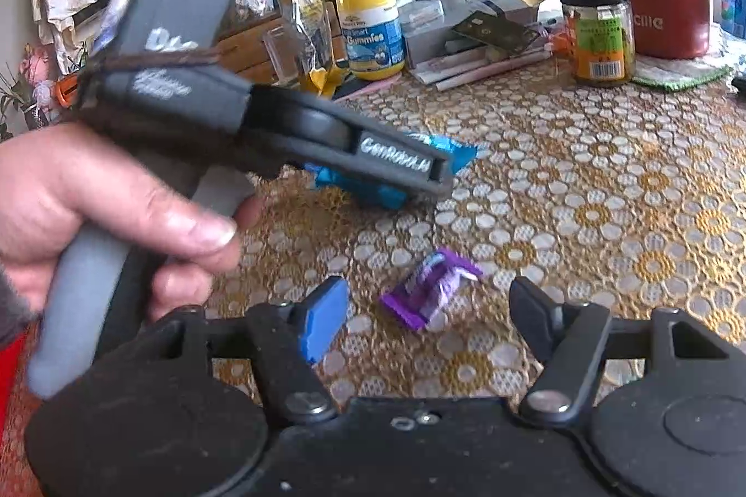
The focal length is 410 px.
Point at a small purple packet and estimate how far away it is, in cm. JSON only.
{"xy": [427, 289], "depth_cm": 17.3}
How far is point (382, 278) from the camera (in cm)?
19.6
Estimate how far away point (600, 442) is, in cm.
4.6
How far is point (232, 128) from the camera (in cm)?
11.0
